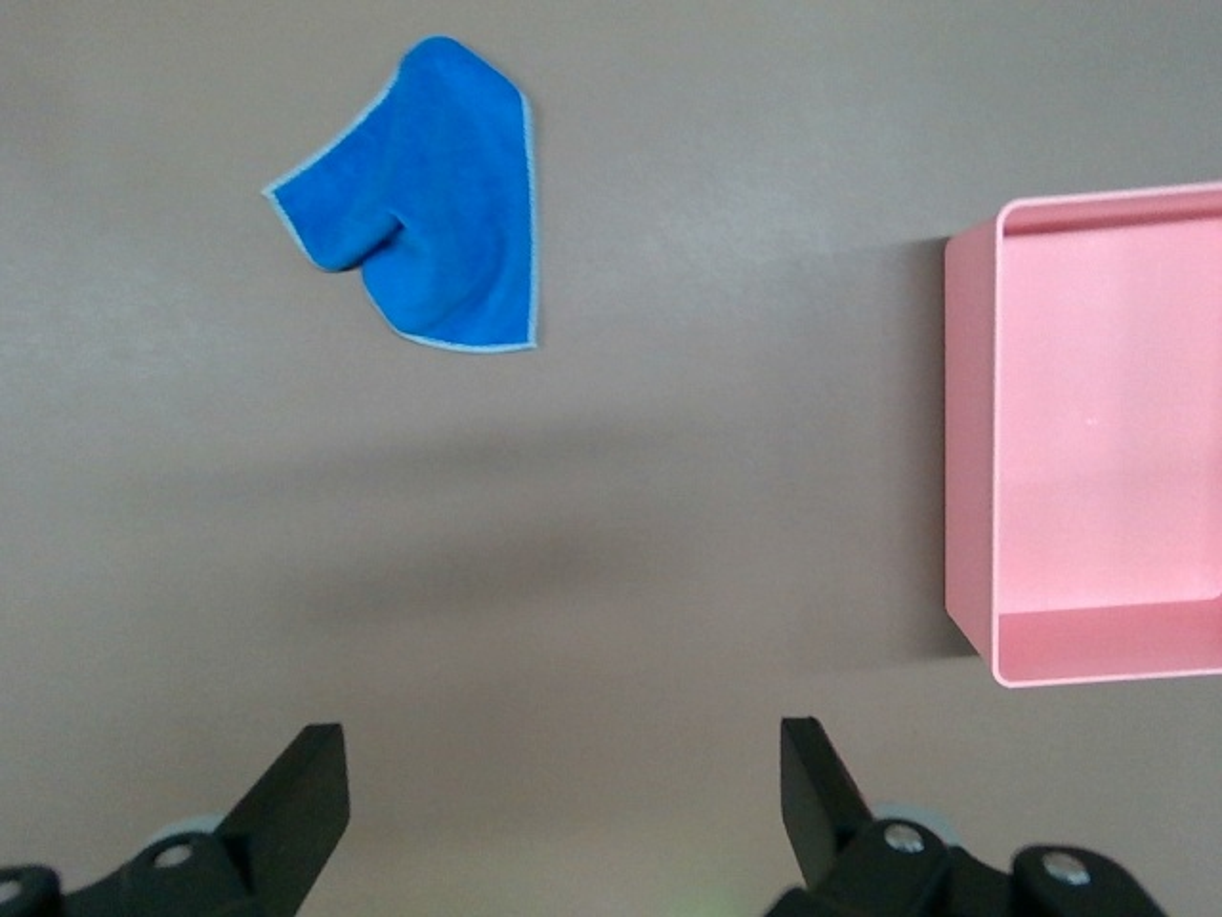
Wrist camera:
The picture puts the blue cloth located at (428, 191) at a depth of 21.1 inches.
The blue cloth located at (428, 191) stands 1.0 inches high.
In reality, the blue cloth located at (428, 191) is 7.4 inches wide.
